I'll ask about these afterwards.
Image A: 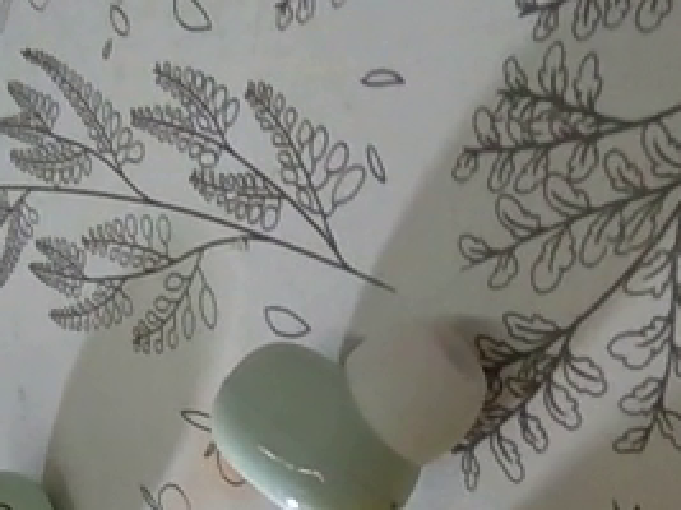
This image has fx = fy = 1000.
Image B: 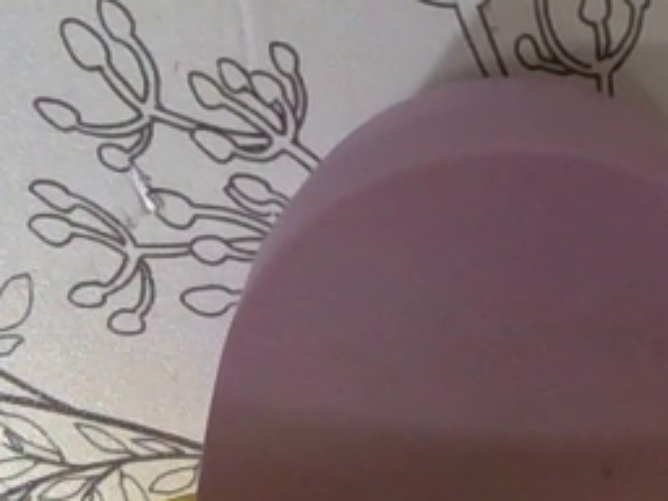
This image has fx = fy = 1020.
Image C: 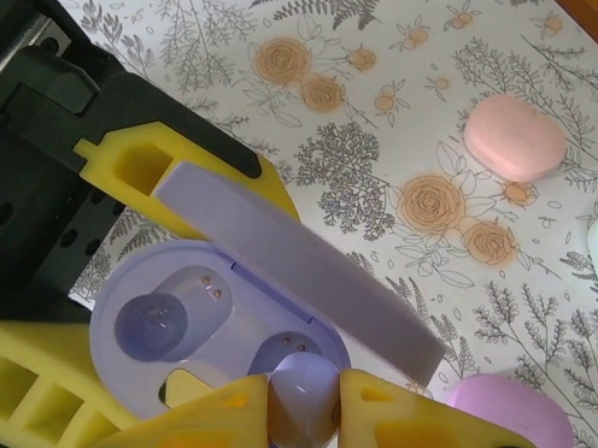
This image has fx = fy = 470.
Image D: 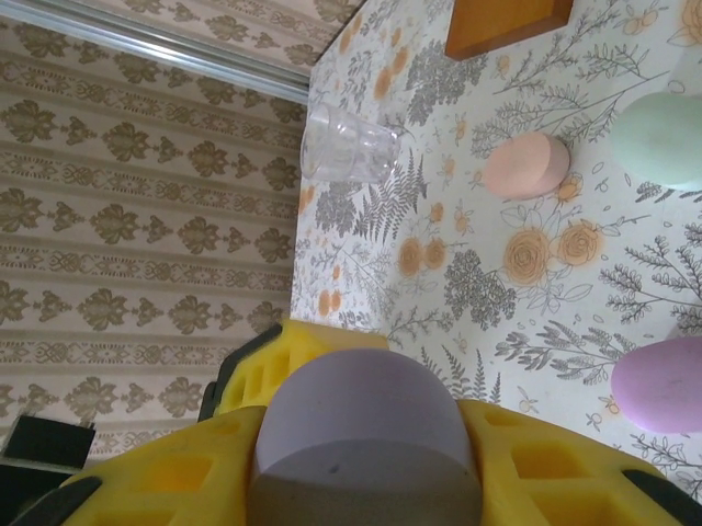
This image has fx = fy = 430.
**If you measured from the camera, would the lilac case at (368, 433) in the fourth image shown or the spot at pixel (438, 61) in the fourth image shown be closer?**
lilac case at (368, 433) in the fourth image shown

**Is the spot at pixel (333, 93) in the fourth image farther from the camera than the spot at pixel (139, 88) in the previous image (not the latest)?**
Yes

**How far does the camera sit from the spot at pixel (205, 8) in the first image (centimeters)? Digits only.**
11.5

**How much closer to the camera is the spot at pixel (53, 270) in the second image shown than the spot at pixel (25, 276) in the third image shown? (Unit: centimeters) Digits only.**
3.8

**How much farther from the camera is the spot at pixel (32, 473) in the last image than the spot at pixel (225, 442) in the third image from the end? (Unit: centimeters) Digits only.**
4.6

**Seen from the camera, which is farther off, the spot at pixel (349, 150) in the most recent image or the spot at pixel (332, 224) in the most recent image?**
spot at pixel (332, 224) in the most recent image

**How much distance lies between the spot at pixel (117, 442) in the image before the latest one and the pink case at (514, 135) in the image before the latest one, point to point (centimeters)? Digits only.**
27.5

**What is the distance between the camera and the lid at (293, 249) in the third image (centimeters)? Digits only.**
6.8

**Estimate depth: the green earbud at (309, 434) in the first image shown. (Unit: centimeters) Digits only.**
8.7

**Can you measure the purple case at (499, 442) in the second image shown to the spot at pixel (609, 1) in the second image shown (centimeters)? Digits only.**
3.6

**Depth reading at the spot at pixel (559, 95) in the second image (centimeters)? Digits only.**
7.4

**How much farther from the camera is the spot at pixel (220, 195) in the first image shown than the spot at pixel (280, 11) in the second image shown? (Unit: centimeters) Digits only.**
3.2

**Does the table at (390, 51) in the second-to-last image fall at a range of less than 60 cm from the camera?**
Yes

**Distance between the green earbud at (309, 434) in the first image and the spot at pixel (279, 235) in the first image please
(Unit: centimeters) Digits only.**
2.7

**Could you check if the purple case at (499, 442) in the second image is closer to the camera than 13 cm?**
Yes

